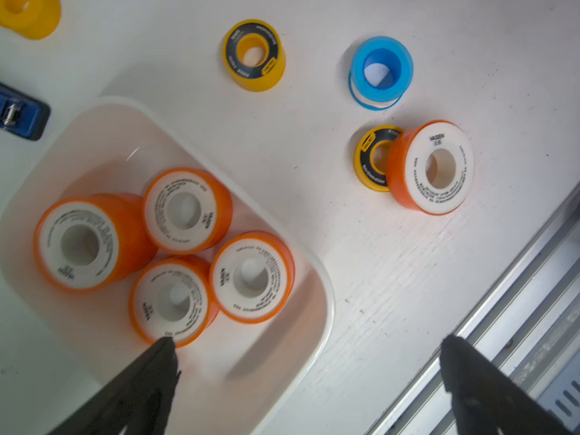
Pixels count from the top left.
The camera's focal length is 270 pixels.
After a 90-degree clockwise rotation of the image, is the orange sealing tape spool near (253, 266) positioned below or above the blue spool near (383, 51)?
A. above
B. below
A
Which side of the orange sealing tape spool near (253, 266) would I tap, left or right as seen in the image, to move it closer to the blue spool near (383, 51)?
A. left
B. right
A
